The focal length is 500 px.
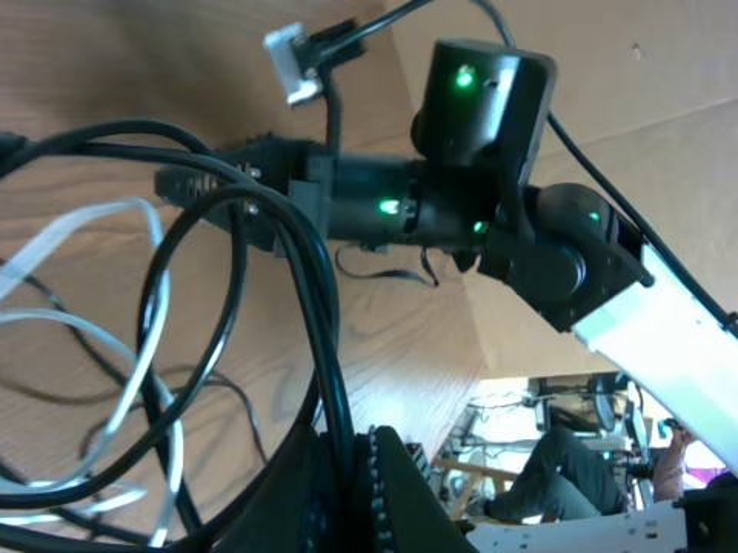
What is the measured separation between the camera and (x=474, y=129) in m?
0.273

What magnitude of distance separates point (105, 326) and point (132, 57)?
0.799 ft

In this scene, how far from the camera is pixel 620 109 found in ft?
2.607

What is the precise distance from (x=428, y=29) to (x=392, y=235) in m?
0.725

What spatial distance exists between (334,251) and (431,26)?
0.500 m

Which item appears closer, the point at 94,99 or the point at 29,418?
the point at 29,418

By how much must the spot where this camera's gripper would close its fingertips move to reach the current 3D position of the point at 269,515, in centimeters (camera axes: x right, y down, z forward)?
(-0.8, -0.4, -3.3)

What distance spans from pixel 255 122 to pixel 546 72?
0.384 meters

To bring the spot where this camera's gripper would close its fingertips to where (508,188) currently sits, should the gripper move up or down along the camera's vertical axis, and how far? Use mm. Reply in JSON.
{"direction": "up", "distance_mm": 82}

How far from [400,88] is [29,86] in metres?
0.664

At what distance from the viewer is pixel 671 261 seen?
30.3cm

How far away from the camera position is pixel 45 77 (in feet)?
1.208

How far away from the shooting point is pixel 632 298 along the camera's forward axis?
0.888 ft

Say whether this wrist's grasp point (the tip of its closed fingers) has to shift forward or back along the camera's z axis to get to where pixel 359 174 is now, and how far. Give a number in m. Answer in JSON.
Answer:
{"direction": "forward", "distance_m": 0.199}

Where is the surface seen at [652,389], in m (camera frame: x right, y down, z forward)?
(0.162, 0.065, 0.292)

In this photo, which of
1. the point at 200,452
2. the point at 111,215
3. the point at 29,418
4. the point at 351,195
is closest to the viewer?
the point at 351,195

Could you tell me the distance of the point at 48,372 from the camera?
0.337 meters

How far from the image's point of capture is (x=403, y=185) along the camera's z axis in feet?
0.976

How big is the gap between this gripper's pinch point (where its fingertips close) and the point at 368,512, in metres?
0.015

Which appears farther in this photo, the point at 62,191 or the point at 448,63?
the point at 62,191

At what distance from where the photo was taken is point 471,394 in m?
0.950

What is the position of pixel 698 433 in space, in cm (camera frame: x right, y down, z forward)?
(19.0, 9.1, 29.4)

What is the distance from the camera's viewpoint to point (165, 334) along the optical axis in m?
0.421

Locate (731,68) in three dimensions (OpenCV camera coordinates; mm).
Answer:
(509, -294, 719)

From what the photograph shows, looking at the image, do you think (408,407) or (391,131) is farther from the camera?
(391,131)

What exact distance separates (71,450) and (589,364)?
0.865m

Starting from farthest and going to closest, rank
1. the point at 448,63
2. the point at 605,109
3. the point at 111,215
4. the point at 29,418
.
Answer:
the point at 605,109 → the point at 111,215 → the point at 29,418 → the point at 448,63
